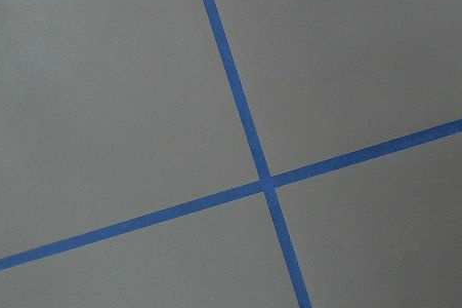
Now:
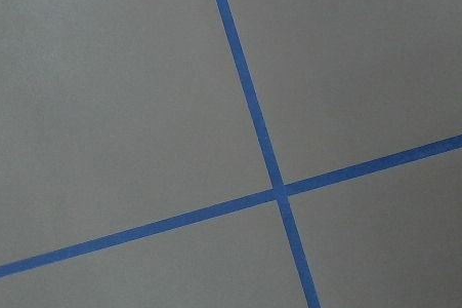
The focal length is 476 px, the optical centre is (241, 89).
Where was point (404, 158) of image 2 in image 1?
[391, 147]
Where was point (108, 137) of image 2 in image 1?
[92, 130]
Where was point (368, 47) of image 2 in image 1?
[354, 35]
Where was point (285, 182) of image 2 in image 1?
[272, 173]
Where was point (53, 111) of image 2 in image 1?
[36, 105]
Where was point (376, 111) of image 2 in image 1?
[363, 100]
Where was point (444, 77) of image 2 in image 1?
[431, 64]
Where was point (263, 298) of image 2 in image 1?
[252, 290]
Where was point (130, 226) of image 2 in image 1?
[116, 220]
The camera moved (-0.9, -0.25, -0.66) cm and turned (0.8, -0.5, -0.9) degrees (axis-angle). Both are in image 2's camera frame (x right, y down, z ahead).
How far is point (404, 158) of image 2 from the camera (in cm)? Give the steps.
In image 1: (391, 147)
Lens distortion: small
With the camera's turn undone = (391, 147) rotated by (-0.8, 0.5, 0.9) degrees = (395, 156)
Disparity in x = 395 - 404 = -9 px, too small to triangulate
Depth by eye ≈ 39.7 cm
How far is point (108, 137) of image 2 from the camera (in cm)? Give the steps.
In image 1: (92, 130)
Lens distortion: small
With the camera's turn undone = (92, 130) rotated by (-0.8, 0.5, 0.9) degrees = (96, 134)
Disparity in x = 96 - 108 = -12 px
Pixels from centre = 96 - 241 = -145 px
Depth = (focal length × move right - pixels from centre × move ahead) / disparity = (476 × (-0.9) - (-145) × (-0.66)) / (-12) = (-428.4 - 95.7) / (-12) = -524.1 / (-12) = 43.7 cm
